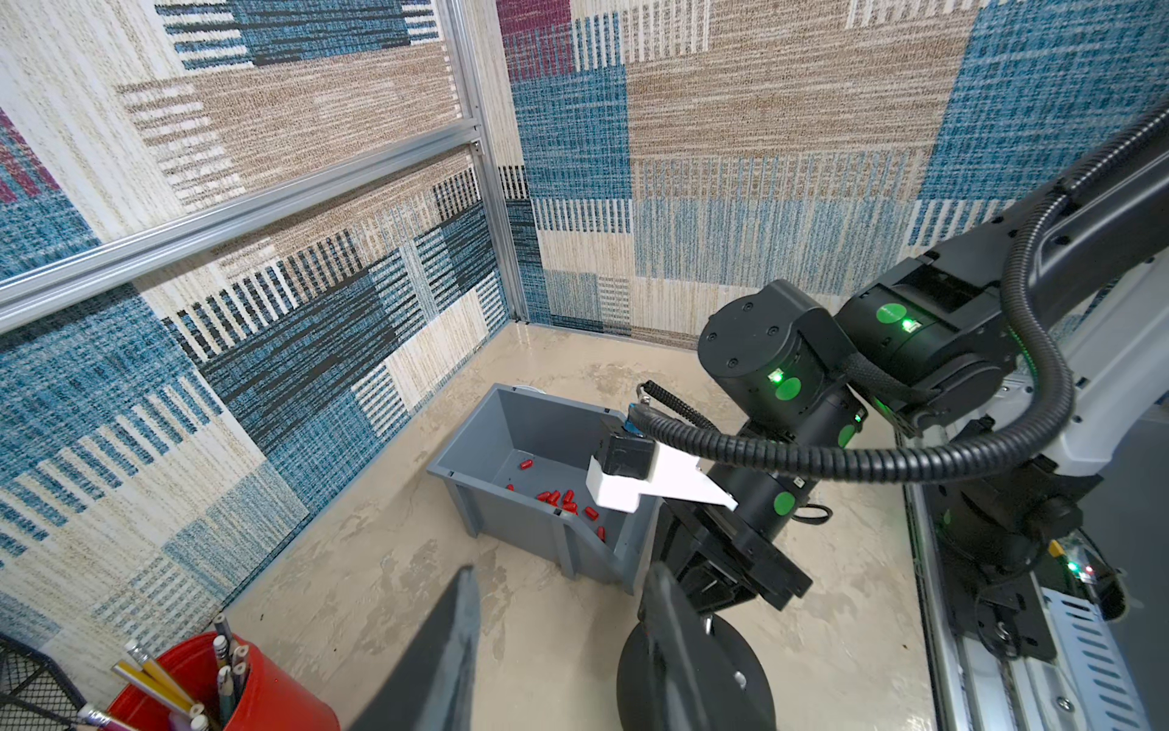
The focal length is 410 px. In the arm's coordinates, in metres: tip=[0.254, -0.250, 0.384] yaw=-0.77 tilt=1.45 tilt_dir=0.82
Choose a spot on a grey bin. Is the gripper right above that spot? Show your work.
Grey bin: at (506, 505)
Going straight down, the gripper lands: below the image
Gap right in the image: about -0.113 m
Gap up in the image: about 0.234 m
Image right, in the arm's axes = (cos(yaw), sin(yaw)) = (cos(-0.77), sin(-0.77)) = (0.718, -0.696)
Image up, in the arm's axes = (-sin(yaw), cos(yaw)) = (0.696, 0.718)
Move = gap right * image right + gap up * image up = -0.113 * (0.718, -0.696) + 0.234 * (0.696, 0.718) = (0.082, 0.247) m
New position = tip + move = (0.254, -0.250) + (0.082, 0.247) = (0.336, -0.003) m
Length of the move = sqrt(0.082^2 + 0.247^2) = 0.260 m
Lined up (within 0.02 m)? 0.260 >= 0.02, so no
